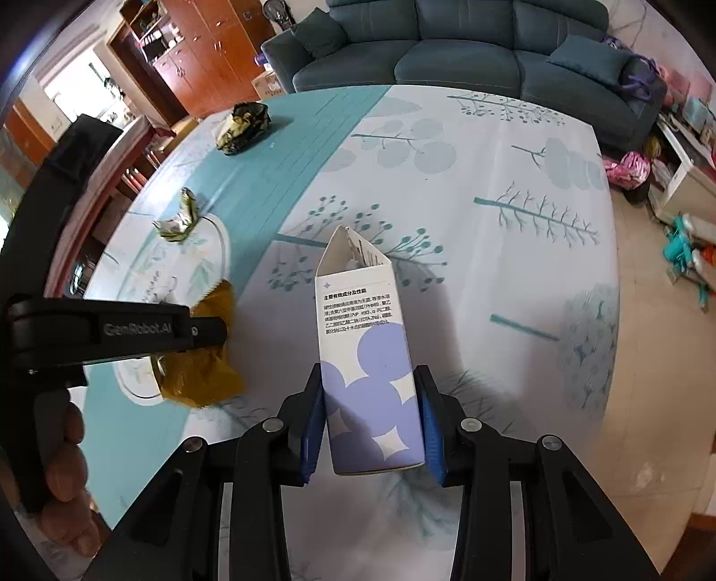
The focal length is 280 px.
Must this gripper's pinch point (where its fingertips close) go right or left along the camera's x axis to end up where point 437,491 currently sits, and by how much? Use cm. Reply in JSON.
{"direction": "right", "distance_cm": 4.0}

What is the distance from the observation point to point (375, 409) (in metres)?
0.102

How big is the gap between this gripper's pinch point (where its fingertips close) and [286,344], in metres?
0.087

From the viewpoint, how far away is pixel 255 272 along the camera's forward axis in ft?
0.732

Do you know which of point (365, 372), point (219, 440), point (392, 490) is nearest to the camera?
point (365, 372)

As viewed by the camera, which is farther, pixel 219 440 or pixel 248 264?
pixel 248 264

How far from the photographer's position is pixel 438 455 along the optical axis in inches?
2.84

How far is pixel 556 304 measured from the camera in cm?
15.7

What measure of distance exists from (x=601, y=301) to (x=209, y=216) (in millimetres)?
397

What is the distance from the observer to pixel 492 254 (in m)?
0.181

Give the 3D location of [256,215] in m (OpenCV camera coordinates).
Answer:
(-0.115, -0.092, 0.252)

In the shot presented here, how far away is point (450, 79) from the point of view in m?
1.037

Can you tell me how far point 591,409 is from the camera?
127 mm

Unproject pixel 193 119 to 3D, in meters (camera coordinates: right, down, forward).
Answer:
(-1.278, -1.354, 1.339)

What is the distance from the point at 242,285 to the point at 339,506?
7.46 inches

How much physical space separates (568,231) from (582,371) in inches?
4.33

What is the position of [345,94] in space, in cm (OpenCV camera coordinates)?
(-3.6, -31.9, 32.3)

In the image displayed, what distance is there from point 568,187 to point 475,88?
138.5 centimetres

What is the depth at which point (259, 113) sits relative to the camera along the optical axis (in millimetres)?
284

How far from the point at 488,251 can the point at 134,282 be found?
427 mm

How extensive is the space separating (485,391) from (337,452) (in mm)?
99

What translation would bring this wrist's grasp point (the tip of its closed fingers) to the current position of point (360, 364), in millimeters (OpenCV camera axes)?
(-5, -13, -20)

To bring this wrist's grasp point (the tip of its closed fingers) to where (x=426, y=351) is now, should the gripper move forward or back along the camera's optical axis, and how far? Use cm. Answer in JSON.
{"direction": "forward", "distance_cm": 3.8}

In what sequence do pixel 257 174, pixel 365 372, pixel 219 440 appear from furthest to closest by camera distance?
pixel 257 174 → pixel 219 440 → pixel 365 372

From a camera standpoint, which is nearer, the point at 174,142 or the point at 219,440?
the point at 219,440

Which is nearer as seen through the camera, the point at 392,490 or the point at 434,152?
the point at 392,490

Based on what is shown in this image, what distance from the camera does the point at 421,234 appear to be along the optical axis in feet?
0.653
